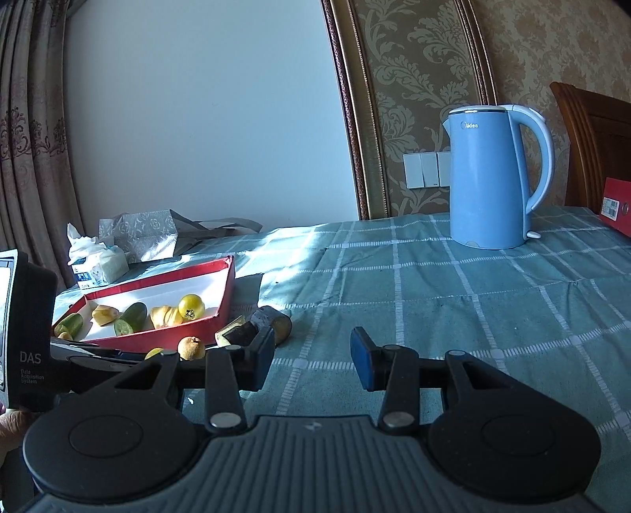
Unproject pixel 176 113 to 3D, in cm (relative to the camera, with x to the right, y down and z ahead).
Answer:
(-46.4, -51.1, 83.6)

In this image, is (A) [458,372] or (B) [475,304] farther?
(B) [475,304]

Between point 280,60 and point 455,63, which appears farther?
point 280,60

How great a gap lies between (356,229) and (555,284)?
1.395 feet

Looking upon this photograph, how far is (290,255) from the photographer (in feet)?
1.77

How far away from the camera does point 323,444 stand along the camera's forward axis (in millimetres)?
50

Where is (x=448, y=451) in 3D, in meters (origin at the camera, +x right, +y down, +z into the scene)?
(0.026, 0.036, 0.044)

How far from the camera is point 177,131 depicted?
860 mm

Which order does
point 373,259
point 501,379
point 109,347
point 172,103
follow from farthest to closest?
point 172,103
point 373,259
point 109,347
point 501,379

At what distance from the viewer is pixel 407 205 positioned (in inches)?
28.62

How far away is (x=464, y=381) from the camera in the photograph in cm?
6.8

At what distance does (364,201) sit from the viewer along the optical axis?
2.420 feet

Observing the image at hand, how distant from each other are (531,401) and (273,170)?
0.87m

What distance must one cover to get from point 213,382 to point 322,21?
90.6cm

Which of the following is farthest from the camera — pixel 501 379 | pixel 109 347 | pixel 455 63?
pixel 455 63

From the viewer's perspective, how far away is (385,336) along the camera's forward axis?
0.28m

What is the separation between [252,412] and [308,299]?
7.19 inches

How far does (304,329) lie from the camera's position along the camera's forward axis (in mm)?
313

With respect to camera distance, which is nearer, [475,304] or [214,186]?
[475,304]

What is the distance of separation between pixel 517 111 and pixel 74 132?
1586 mm

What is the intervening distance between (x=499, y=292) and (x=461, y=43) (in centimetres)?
67.0

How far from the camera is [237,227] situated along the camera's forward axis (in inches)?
32.37

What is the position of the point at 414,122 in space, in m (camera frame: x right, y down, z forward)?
(0.254, -0.352, 0.647)
